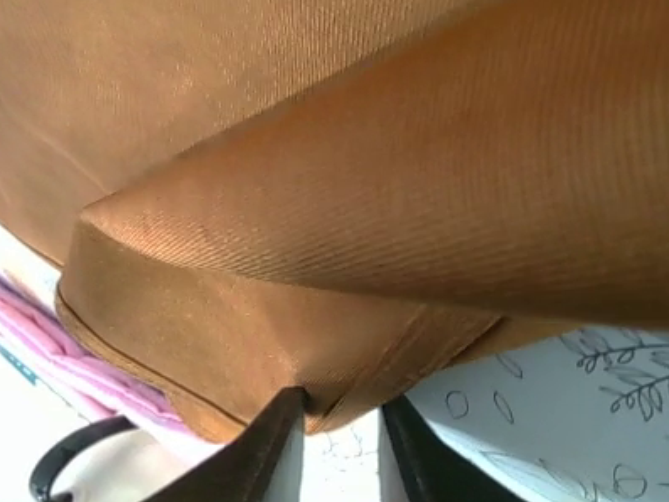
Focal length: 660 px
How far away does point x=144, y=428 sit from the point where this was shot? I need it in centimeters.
32.0 centimeters
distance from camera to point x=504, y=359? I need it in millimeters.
107 millimeters
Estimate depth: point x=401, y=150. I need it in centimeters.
8.0 centimeters
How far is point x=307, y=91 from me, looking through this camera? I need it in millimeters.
97 millimeters
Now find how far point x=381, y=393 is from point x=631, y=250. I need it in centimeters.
7.1 centimeters
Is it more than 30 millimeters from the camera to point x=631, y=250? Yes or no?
yes
